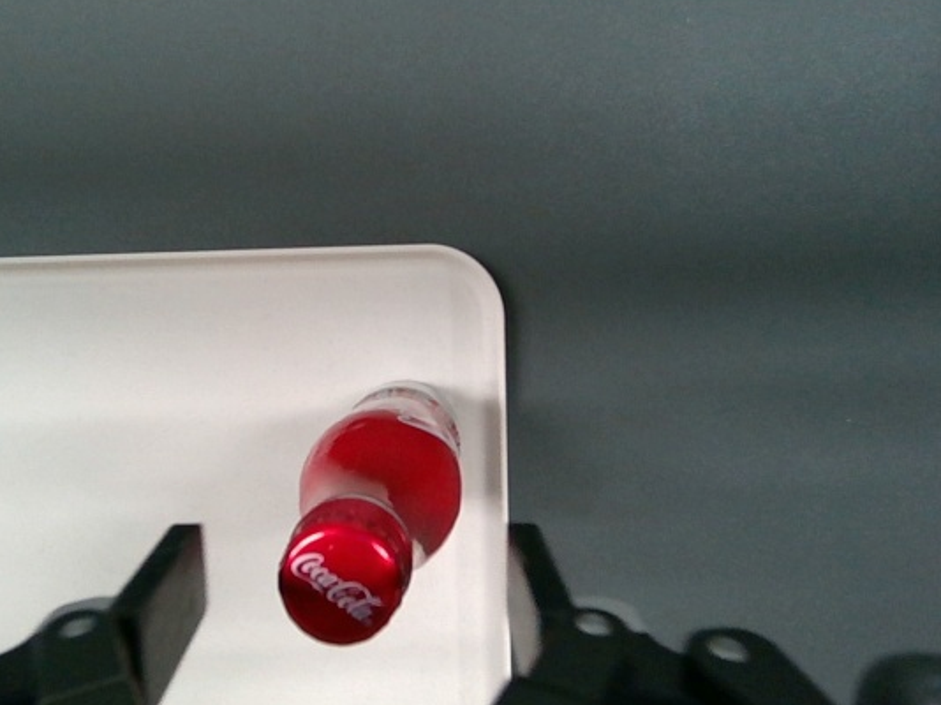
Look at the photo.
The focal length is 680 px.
The approach depth from the fingertips to the tray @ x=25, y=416 is about eighteen centimetres.
The arm brings its fingertips to the bottle by translating the gripper zero centimetres right, one centimetre up and one centimetre back.
From the hand's current position, the tray is to the left.
